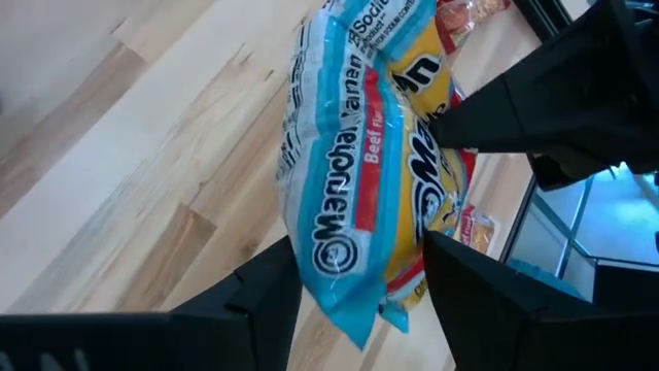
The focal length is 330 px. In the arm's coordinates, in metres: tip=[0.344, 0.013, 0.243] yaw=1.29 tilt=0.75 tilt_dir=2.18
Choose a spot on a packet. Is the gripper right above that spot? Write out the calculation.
Packet: at (372, 184)
Going straight down, the gripper lands at: (363, 246)
Gap right in the picture ≈ -0.007 m (as if seen from straight overhead; perspective puts the point's pixel right of the landing spot)
Gap up in the picture ≈ 0.017 m
Picture right, in the arm's axes = (cos(yaw), sin(yaw)) = (cos(1.29), sin(1.29)) = (0.277, 0.961)
Picture up, in the arm's axes = (-sin(yaw), cos(yaw)) = (-0.961, 0.277)
Move = gap right × picture right + gap up × picture up = -0.007 × (0.277, 0.961) + 0.017 × (-0.961, 0.277) = (-0.018, -0.002) m
New position = tip + move = (0.344, 0.013) + (-0.018, -0.002) = (0.326, 0.011) m
Distance to move = √((-0.018)² + (-0.002)²) = 0.018 m
Lined up (within 0.02 m)? 0.018 < 0.02, so yes
